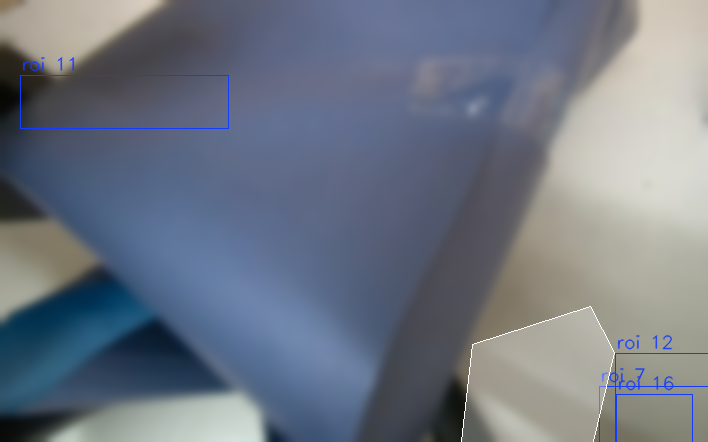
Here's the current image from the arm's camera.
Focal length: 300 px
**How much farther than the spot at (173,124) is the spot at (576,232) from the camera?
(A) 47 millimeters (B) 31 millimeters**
(A)

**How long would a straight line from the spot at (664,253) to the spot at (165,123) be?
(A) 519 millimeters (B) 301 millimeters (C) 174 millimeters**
(C)

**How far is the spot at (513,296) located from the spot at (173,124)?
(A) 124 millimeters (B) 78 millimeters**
(A)

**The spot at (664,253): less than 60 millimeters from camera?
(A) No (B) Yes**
(A)

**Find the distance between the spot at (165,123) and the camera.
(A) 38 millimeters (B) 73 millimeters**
(B)

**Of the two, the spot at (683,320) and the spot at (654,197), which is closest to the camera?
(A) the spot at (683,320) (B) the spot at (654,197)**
(A)

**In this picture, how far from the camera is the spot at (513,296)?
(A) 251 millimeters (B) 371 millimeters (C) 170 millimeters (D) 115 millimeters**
(D)

